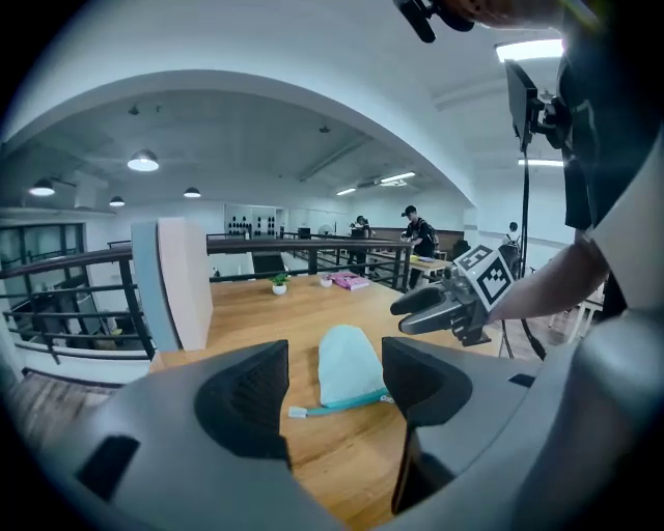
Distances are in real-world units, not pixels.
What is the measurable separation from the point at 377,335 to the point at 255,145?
4.42m

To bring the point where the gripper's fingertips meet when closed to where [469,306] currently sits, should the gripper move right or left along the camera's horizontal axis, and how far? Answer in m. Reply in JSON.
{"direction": "right", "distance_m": 0.188}

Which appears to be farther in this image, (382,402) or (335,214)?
(335,214)

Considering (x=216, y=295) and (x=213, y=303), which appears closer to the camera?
(x=213, y=303)

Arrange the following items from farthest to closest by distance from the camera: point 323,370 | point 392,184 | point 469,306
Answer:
point 392,184
point 323,370
point 469,306

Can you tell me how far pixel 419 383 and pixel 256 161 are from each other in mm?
5228

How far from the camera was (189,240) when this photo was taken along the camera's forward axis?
0.28 metres

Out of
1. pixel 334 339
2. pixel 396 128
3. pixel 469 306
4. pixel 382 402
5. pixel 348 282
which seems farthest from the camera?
pixel 396 128

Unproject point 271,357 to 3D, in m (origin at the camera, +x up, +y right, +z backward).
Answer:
(-0.047, -0.031, -0.069)

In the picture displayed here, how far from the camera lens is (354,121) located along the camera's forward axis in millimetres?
1121

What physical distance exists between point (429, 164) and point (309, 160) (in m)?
3.36

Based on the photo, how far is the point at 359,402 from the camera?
217 mm

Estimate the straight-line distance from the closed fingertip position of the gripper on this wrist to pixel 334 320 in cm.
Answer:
42.2

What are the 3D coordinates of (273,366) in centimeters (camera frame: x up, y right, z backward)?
(-5.4, -3.1, -7.0)

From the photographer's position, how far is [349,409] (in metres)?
0.21

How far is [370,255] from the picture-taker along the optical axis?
2.42 metres

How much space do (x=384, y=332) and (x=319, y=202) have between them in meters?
5.46

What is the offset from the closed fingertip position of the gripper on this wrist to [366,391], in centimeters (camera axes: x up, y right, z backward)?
(-17.5, 5.1, -12.0)

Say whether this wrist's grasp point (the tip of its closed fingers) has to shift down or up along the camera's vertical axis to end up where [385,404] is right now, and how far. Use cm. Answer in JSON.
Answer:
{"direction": "down", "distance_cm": 20.2}

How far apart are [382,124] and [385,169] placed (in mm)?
3524

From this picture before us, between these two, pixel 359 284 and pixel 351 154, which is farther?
pixel 351 154

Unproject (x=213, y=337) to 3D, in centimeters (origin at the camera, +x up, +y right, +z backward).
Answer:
(-20.4, -33.1, -34.5)

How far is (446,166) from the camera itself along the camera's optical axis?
1.93m

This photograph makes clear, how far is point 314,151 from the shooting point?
3.49 meters

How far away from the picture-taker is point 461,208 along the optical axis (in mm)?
3542

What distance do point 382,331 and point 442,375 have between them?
1.533 feet

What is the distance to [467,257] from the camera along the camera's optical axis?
21.8 cm
